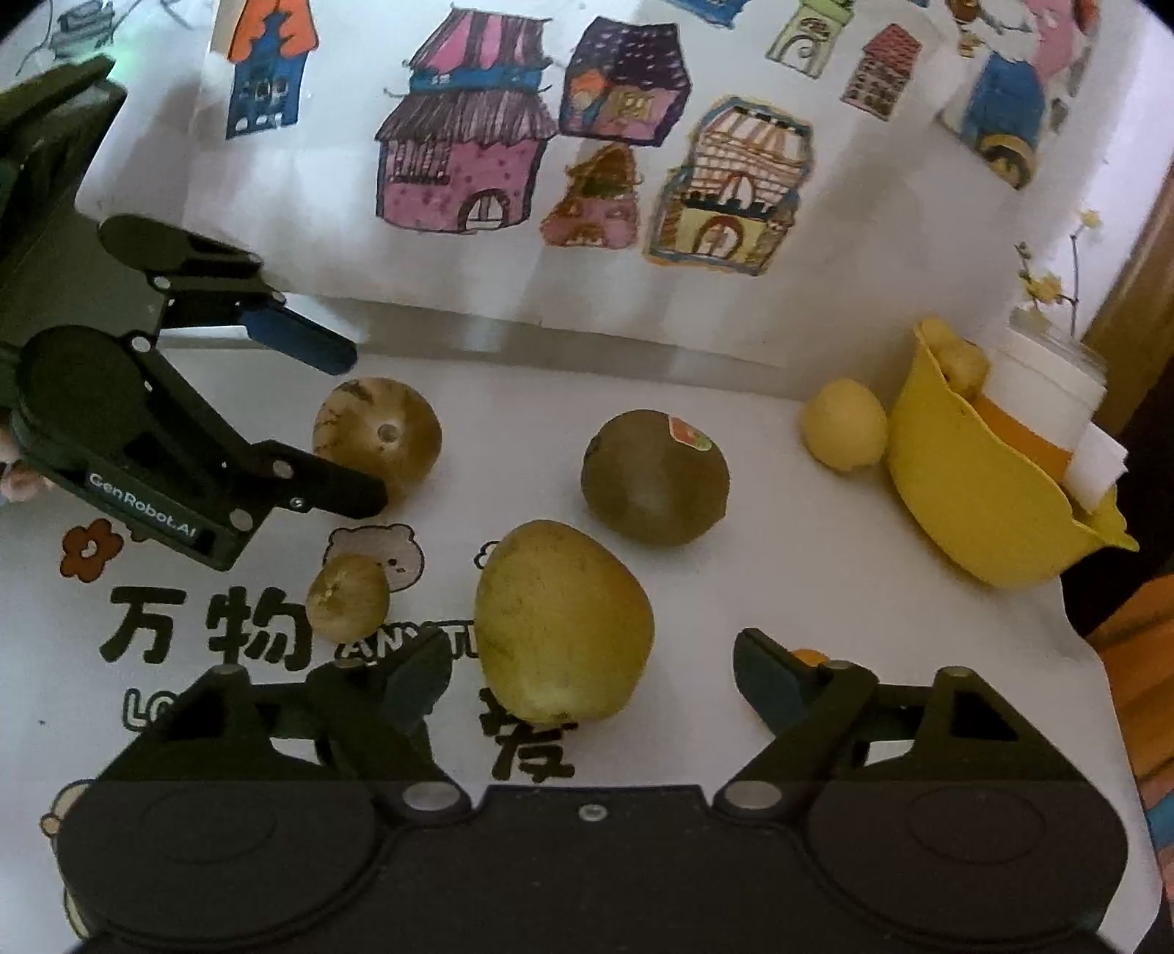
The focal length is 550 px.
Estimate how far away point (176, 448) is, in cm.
11.3
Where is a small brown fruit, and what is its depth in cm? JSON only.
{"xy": [347, 596], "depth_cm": 15.7}
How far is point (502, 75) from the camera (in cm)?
18.1
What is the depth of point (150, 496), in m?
0.105
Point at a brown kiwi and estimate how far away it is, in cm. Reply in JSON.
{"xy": [655, 478], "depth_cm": 21.3}
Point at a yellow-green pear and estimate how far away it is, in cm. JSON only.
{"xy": [562, 621], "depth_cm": 14.7}
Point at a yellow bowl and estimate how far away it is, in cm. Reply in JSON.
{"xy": [984, 514], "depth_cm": 25.7}
